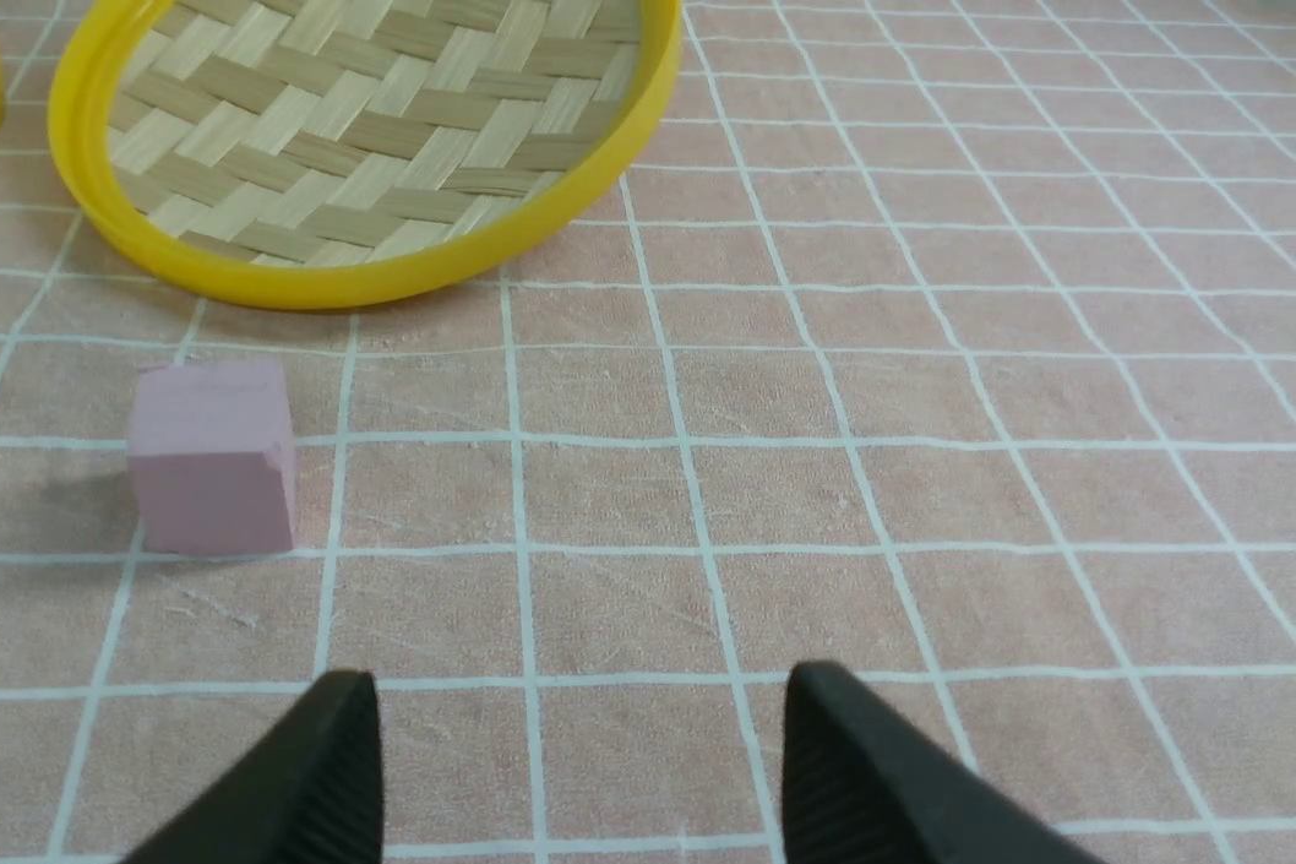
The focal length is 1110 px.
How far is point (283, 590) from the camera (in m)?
0.269
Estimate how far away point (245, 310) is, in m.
0.348
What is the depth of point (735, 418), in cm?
32.2
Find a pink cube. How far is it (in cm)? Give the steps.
Pixel: (210, 451)
Opposite edges: (204, 363), (219, 555)
Apparent span = √((219 - 204)² + (555 - 363)²) = 193 px
Physical span ≈ 4.7 cm
Depth = focal length · physical span / apparent span = 1110 · 4.7 / 193 = 27.0 cm
